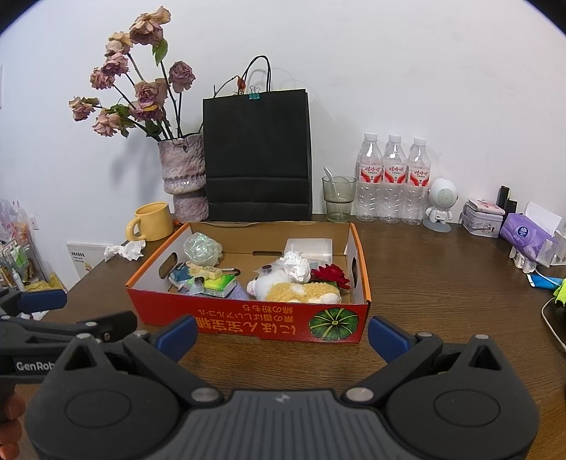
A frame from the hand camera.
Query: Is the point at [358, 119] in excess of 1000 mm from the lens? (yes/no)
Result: no
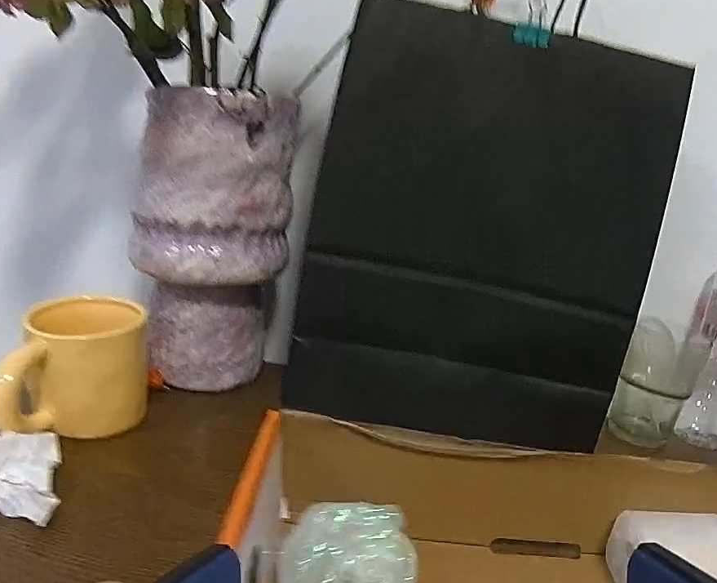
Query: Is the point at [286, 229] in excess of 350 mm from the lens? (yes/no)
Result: yes
